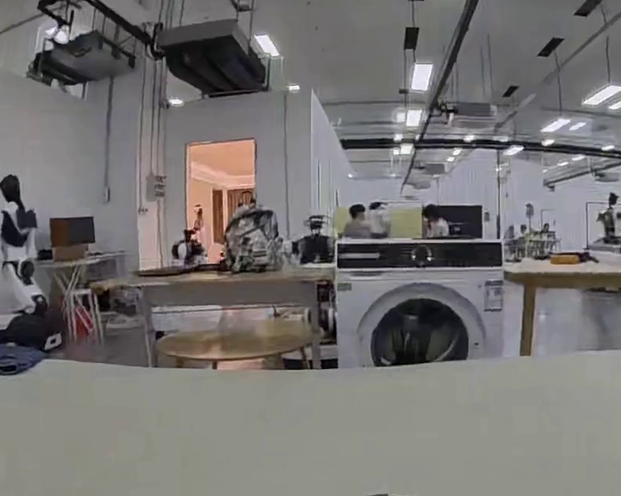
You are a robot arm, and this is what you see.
### What depth would a depth sensor at the camera report for the surface at 611,209? Measure in m. Number only.
5.53

### What depth would a depth sensor at the camera report for the surface at 279,265? Measure in m. Number only.
1.80

### What depth would a depth sensor at the camera report for the surface at 273,143? Measure in m. Number only.
6.63

### What depth would a depth sensor at the camera report for the surface at 92,399? Measure in m. Number only.
0.82

### What depth would a depth sensor at the camera report for the surface at 124,200? Measure in m. Number only.
6.13

### What depth would a depth sensor at the camera report for the surface at 462,352? Measure in m. Number only.
1.48

### Can you tell how far the surface at 148,39 is from the camera? Measure in m. Number only.
5.62

